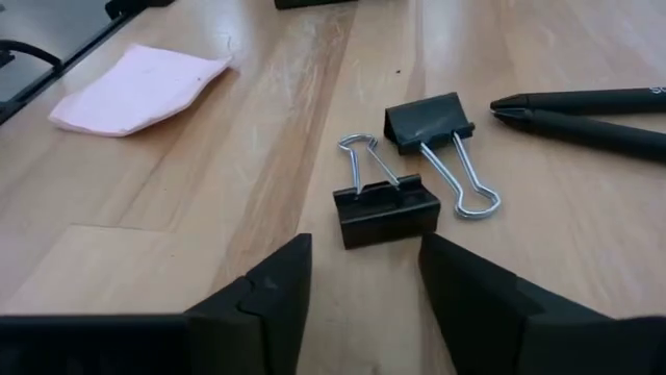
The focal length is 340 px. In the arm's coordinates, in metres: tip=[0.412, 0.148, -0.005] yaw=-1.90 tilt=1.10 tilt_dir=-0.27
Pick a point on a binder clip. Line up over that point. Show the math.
Binder clip: at (387, 209)
Going straight down, the gripper lands at: (367, 246)
Error right in the picture ≈ 0.007 m
Error up in the picture ≈ 0.009 m
Picture right, in the arm's axes = (cos(yaw), sin(yaw)) = (cos(-1.90), sin(-1.90)) = (-0.323, -0.946)
Picture up, in the arm's axes = (-sin(yaw), cos(yaw)) = (0.946, -0.323)
Move = error right × picture right + error up × picture up = 0.007 × (-0.323, -0.946) + 0.009 × (0.946, -0.323) = (0.006, -0.010) m
New position = tip + move = (0.412, 0.148) + (0.006, -0.010) = (0.418, 0.138) m
Distance to move = √(0.006² + (-0.010)²) = 0.012 m
Lined up already (within 0.02 m)? 0.012 < 0.02, so yes
